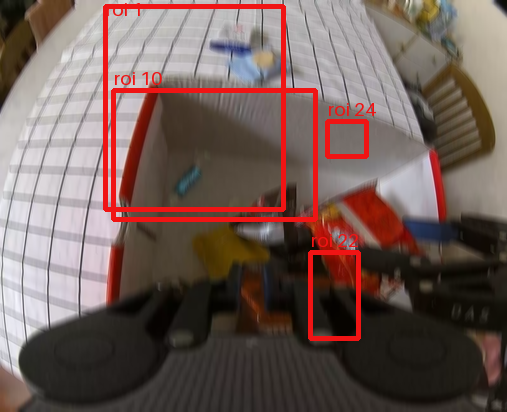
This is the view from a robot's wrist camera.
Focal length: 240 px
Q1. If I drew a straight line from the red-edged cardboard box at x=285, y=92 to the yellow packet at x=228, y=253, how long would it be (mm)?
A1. 141 mm

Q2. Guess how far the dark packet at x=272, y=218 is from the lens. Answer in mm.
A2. 194 mm

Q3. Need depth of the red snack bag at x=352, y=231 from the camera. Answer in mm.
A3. 172 mm

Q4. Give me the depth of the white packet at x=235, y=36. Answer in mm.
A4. 296 mm

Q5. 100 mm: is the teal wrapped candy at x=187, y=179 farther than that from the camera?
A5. yes

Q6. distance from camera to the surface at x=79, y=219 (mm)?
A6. 211 mm

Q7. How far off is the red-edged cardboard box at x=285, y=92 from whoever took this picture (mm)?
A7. 165 mm

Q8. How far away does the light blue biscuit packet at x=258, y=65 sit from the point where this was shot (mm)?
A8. 289 mm

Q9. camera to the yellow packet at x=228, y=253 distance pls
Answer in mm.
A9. 202 mm

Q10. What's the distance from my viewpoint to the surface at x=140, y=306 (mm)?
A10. 79 mm

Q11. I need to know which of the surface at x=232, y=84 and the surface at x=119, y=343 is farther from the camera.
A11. the surface at x=232, y=84

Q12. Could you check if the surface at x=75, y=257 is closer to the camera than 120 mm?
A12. no

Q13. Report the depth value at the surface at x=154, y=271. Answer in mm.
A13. 215 mm

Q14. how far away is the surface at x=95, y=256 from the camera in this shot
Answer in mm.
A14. 207 mm

